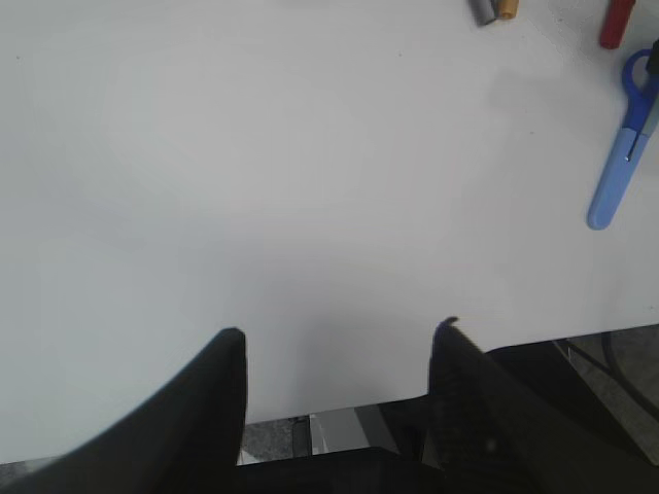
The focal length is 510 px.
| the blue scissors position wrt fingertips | right 20.4 cm, up 2.0 cm, forward 24.4 cm |
